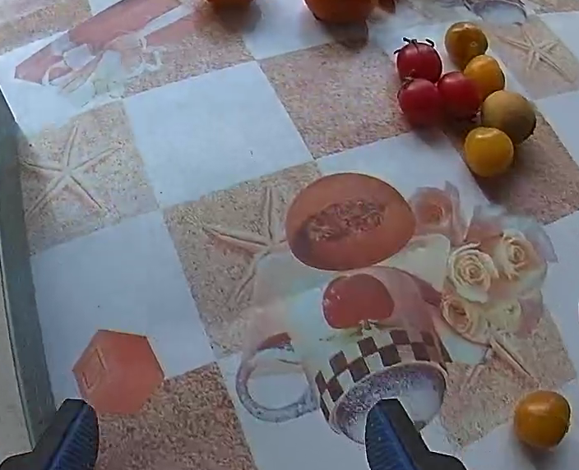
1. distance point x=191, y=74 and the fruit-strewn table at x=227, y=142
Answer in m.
Roughly 0.045 m.
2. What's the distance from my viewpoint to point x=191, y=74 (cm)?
Roughly 22.7 cm.
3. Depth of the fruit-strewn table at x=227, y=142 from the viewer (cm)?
Roughly 21.1 cm.
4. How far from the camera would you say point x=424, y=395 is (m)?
Roughly 0.171 m.
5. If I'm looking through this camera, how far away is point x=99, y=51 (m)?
Roughly 0.231 m.
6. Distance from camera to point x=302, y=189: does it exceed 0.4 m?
No.
